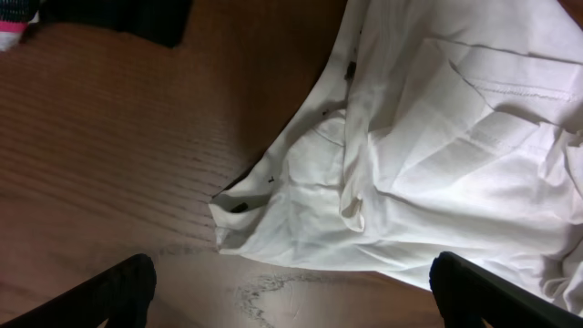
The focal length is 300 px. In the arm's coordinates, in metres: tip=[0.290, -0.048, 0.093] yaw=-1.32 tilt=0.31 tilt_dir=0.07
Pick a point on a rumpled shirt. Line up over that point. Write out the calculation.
Rumpled shirt: at (437, 164)
Going straight down, the gripper lands at: (283, 191)
Gap right in the picture ≈ 0.100 m
Gap up in the picture ≈ 0.020 m
Picture right, in the arm's axes = (cos(yaw), sin(yaw)) = (cos(-1.32), sin(-1.32)) = (0.248, -0.969)
Picture up, in the arm's axes = (-sin(yaw), cos(yaw)) = (0.969, 0.248)
Move = gap right · picture right + gap up · picture up = 0.100 · (0.248, -0.969) + 0.020 · (0.969, 0.248) = (0.044, -0.092) m
Goal = tip + move = (0.290, -0.048) + (0.044, -0.092) = (0.334, -0.140) m
Length of the move = √(0.044² + (-0.092)²) = 0.102 m
Lined up before moving (within 0.02 m)? 0.102 ≥ 0.02, so no
